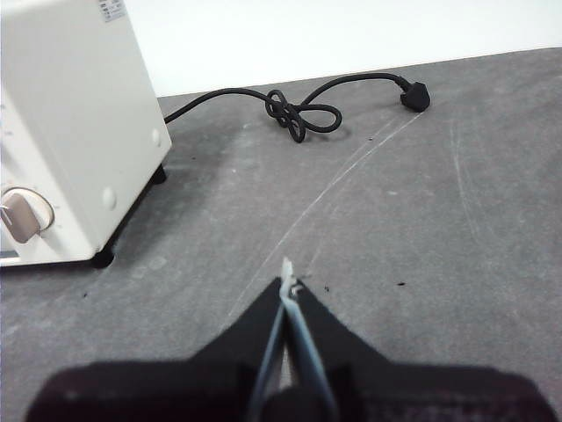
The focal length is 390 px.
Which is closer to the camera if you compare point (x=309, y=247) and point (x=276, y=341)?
Point (x=276, y=341)

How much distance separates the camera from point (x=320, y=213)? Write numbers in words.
Three hundred sixty-seven millimetres

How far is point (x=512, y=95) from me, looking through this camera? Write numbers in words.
Five hundred twenty-three millimetres

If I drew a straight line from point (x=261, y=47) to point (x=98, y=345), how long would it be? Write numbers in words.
Five hundred sixty-six millimetres

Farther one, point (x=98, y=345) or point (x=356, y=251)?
Point (x=356, y=251)

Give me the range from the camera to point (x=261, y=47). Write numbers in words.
Six hundred eighty-nine millimetres

